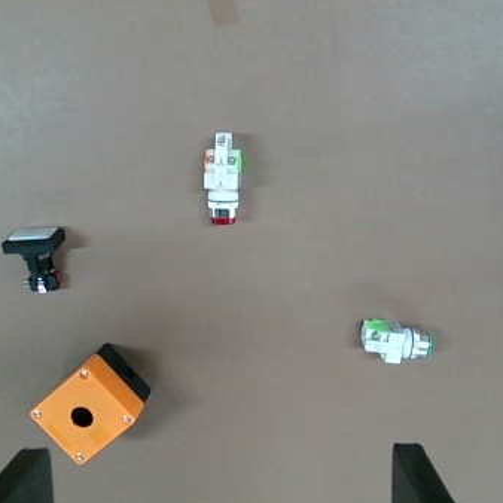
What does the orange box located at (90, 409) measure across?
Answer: 96 millimetres
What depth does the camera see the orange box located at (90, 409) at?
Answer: 540 millimetres
